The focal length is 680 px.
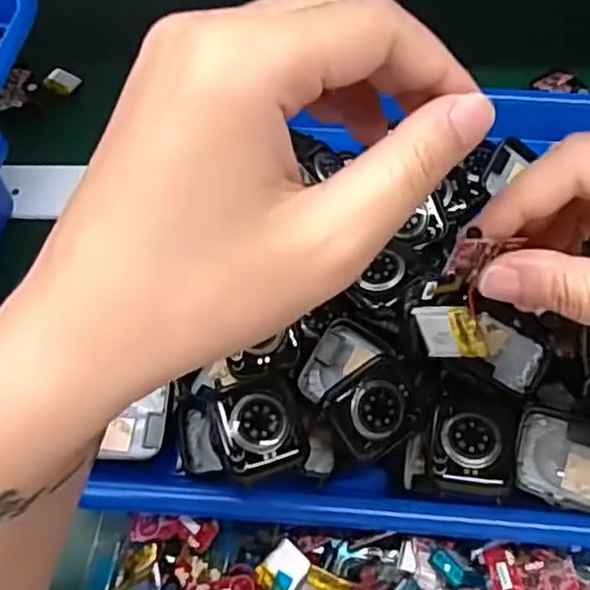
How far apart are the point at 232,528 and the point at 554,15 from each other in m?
2.11

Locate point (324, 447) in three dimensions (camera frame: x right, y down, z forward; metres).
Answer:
(0.014, 0.067, 0.322)

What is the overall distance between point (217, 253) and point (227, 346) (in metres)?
0.03

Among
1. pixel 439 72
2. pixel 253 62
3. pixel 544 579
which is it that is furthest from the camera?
pixel 544 579

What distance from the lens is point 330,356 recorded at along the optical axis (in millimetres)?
328

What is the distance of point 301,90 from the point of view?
14.3 cm

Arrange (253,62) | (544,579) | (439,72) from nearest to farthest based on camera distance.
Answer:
(253,62), (439,72), (544,579)

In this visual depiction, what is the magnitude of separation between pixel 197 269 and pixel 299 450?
17.3cm

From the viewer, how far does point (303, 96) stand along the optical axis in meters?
0.14

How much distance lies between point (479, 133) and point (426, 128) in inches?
0.68

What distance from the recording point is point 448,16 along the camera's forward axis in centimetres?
206.2

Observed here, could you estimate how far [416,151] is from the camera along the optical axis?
156mm

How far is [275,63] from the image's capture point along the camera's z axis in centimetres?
13.6

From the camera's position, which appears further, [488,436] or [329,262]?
[488,436]

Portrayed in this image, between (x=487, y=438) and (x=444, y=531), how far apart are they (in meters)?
0.04

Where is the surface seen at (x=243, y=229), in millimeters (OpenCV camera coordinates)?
(-11, -14, 142)

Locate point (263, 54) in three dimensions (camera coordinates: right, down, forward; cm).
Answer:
(-0.6, -4.9, 13.4)

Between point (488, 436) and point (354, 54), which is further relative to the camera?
point (488, 436)

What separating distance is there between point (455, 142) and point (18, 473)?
131 millimetres

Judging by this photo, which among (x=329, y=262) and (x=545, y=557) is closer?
(x=329, y=262)

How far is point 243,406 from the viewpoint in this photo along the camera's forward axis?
30.2 cm

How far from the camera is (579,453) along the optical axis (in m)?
0.30

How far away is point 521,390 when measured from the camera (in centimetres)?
31.3
